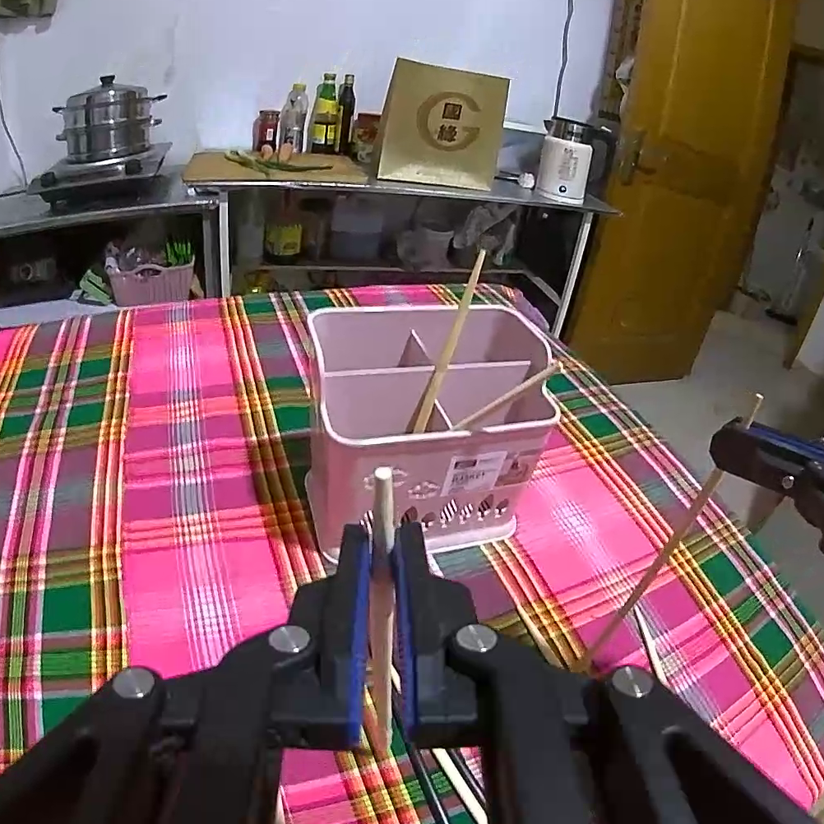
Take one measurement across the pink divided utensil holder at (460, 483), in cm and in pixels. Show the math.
Physical size ≈ 17.0 cm
Edges: (427, 306), (437, 551)
Size in pixels = √((437 - 427)² + (551 - 306)²) = 245 px
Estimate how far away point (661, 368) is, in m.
1.930
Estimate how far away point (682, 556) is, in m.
0.351
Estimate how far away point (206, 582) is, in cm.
30.4
